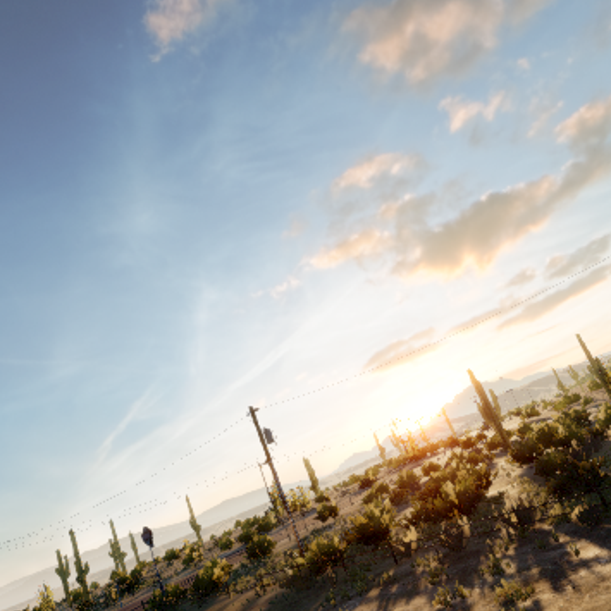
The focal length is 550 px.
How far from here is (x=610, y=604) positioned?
415 inches

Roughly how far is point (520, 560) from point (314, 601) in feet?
26.0

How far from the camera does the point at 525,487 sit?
26569 millimetres

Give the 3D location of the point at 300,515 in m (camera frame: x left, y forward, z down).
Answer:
(0.97, 71.88, 28.77)

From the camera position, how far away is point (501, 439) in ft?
176

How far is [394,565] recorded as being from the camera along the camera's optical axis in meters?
21.1

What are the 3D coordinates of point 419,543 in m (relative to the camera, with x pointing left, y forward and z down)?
(-4.56, 22.33, 9.97)

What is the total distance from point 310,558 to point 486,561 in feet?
31.2

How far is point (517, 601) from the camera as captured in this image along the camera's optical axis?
1256cm

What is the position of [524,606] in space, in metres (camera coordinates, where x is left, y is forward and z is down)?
(-4.46, 11.29, 6.33)

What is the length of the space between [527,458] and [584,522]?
66.6ft

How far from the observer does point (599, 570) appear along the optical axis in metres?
12.6

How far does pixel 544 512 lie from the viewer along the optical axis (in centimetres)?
2044

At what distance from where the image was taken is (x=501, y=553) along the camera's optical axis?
679 inches

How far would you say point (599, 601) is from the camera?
1083 cm

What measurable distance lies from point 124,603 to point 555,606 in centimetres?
4245

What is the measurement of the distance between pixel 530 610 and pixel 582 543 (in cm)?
444

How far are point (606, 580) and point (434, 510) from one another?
14592 millimetres
